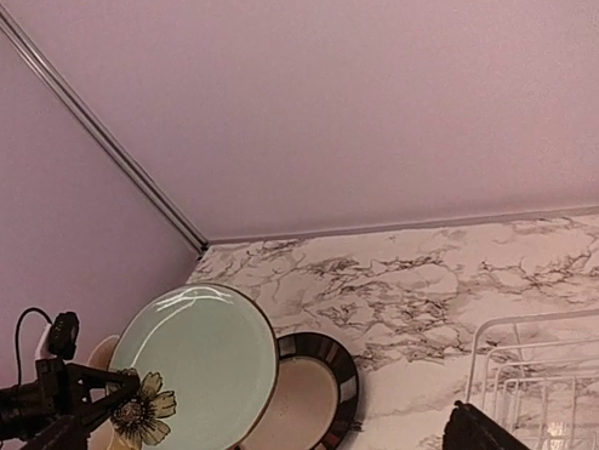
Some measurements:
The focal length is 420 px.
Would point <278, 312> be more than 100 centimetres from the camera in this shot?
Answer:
no
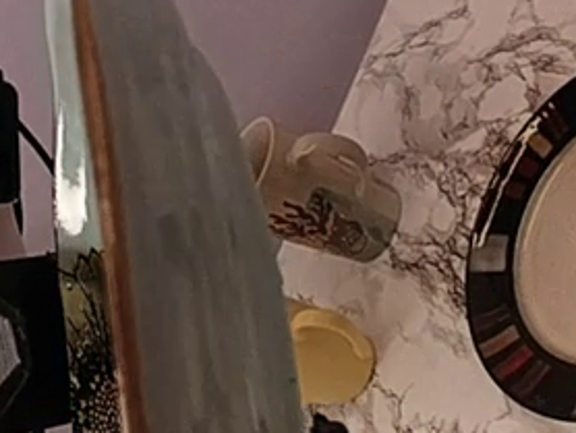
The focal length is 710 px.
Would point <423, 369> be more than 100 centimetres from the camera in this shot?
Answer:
no
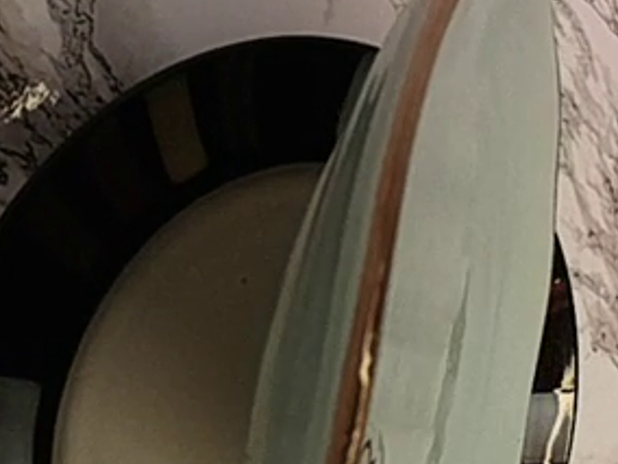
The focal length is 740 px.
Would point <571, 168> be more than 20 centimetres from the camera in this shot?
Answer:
yes
